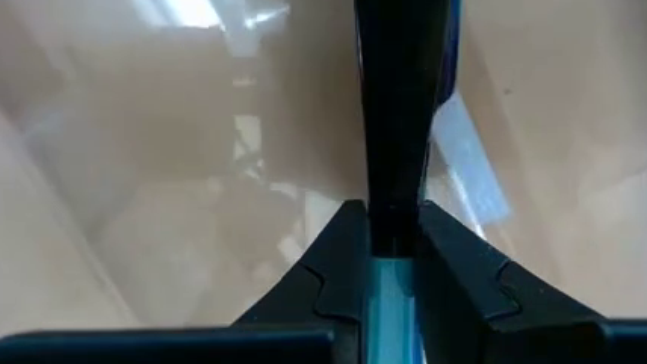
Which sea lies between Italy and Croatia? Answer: The Adriatic Sea
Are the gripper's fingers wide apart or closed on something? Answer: The fingers are closed on a long object between them.
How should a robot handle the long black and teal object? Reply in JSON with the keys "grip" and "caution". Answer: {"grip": "firm and even from both sides", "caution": "move slowly so the smooth object does not slip or twist"}
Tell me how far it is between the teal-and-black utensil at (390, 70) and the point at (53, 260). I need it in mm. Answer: The teal-and-black utensil at (390, 70) and the point at (53, 260) sit about 95 mm from each other.
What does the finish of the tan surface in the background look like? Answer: It looks smooth and glossy, with bright whitish reflections on it.
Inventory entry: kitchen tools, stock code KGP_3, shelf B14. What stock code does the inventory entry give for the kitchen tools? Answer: The stock code for the kitchen tools is KGP_3.
